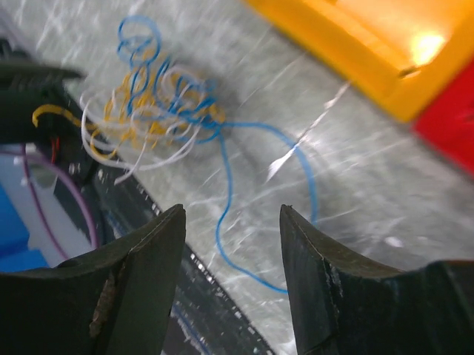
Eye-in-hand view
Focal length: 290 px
Input: For alignment with the yellow bin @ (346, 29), what lateral step should the arm take?
Output: Around 5.2cm right.
Input: how far ahead of the gripper tips is the yellow bin along its axis
Output: Approx. 5.3cm.
